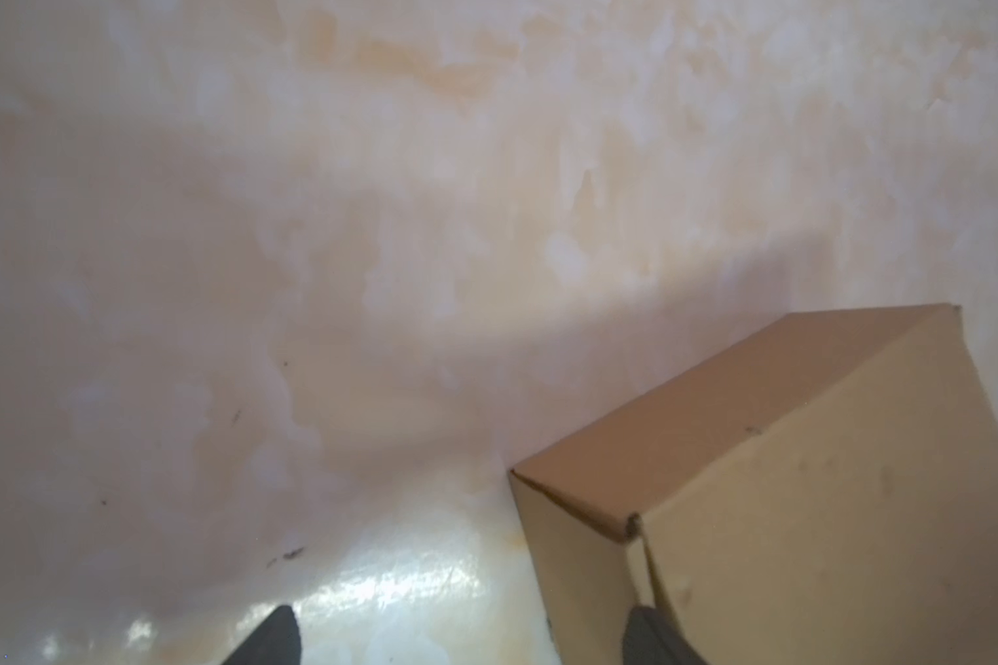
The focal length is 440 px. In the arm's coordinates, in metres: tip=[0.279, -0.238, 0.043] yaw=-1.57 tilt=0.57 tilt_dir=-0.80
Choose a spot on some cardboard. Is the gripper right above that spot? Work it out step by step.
Cardboard: pixel (797, 500)
Spot straight below the gripper: (401, 558)
Gap right in the image ≈ 0.088 m
Gap up in the image ≈ 0.021 m
Image right, in the arm's axes = (cos(yaw), sin(yaw)) = (cos(-1.57), sin(-1.57)) = (0.001, -1.000)
Image up, in the arm's axes = (-sin(yaw), cos(yaw)) = (1.000, 0.001)
Move = gap right × image right + gap up × image up = 0.088 × (0.001, -1.000) + 0.021 × (1.000, 0.001) = (0.021, -0.088) m
Goal = tip + move = (0.279, -0.238) + (0.021, -0.088) = (0.300, -0.326) m
Length of the move = √(0.021² + (-0.088)²) = 0.090 m
Lined up (within 0.02 m)? 0.090 ≥ 0.02, so no
